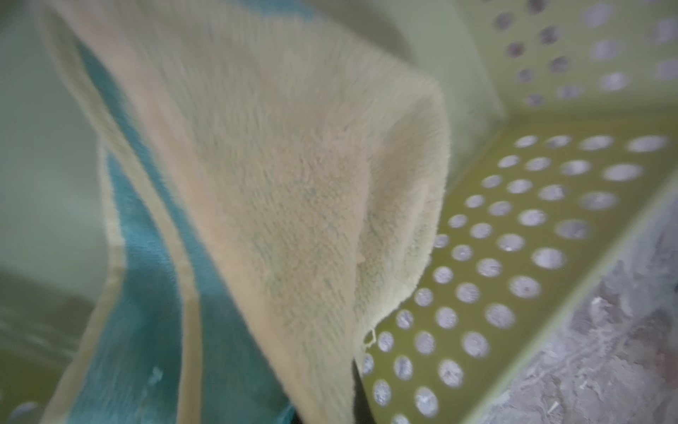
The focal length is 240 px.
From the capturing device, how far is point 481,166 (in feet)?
0.495

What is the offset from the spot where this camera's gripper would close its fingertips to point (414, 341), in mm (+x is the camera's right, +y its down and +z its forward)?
(41, 6, 24)

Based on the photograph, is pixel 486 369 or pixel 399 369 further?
pixel 399 369

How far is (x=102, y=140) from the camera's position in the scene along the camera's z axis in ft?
0.305

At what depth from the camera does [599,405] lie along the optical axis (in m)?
0.322

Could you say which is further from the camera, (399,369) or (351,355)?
(399,369)

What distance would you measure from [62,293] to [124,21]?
11.1 cm

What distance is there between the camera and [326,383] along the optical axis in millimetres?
72

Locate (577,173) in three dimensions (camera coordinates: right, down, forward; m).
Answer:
(0.117, -0.020, 0.113)

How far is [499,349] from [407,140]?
0.093m

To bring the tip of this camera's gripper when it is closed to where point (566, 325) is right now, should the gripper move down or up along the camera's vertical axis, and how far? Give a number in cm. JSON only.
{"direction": "down", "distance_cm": 5.3}

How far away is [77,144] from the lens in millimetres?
95

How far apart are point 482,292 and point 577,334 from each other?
0.262 metres

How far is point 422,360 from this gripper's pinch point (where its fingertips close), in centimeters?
4.7

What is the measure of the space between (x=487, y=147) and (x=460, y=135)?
0.023m

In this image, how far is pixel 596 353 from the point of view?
11.09 inches

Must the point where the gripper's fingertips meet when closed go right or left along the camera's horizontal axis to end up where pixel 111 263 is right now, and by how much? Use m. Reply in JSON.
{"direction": "left", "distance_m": 0.102}

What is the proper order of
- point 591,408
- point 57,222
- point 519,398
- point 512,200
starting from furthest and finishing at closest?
1. point 591,408
2. point 519,398
3. point 512,200
4. point 57,222

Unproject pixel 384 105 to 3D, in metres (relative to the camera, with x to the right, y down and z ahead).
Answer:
(0.025, -0.051, 0.114)

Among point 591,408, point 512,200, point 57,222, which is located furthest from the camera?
point 591,408

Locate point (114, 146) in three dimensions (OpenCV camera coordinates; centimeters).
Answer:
(-8.5, -2.6, 9.2)

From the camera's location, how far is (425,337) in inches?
4.56

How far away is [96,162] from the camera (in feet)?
0.323

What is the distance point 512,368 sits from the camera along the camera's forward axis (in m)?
0.090

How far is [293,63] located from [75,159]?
96 millimetres

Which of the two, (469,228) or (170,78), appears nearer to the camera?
(170,78)

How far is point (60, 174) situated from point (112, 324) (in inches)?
2.42
